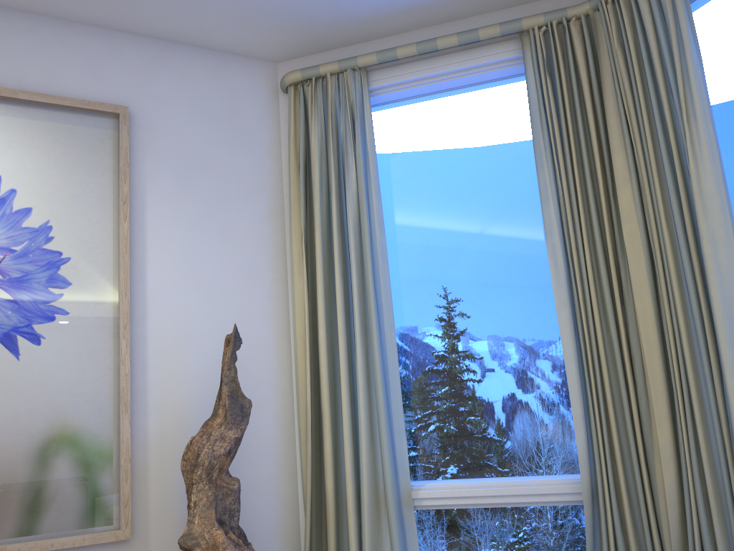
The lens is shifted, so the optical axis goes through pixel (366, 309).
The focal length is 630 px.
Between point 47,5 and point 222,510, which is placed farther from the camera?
point 47,5

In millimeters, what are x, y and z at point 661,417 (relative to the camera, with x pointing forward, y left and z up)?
(1886, -876, -321)

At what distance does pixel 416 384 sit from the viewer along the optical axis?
2303 mm

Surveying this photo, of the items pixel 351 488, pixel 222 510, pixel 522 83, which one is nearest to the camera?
pixel 222 510

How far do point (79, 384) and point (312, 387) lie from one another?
0.78 meters

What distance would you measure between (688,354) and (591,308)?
0.33 m

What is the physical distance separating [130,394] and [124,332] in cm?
21

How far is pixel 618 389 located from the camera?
79.2 inches

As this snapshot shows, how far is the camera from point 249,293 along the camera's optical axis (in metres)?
2.35

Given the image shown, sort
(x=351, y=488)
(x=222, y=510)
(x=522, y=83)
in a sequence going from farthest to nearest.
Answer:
(x=522, y=83)
(x=351, y=488)
(x=222, y=510)

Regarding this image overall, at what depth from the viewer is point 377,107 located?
251 centimetres

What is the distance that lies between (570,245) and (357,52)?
1128 mm

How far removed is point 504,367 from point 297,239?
0.89 m

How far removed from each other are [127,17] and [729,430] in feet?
7.68

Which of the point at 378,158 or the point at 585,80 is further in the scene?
the point at 378,158

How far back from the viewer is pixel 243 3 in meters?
2.21

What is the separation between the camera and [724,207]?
1.78m

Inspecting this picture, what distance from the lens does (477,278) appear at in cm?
230

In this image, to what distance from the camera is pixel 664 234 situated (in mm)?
1911

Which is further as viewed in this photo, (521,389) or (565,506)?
(521,389)

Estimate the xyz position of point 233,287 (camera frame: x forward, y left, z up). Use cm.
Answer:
(232, 49, 8)

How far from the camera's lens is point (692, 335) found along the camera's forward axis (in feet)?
6.11

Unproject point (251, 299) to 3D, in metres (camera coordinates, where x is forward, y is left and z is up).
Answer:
(2.35, 0.43, 0.04)
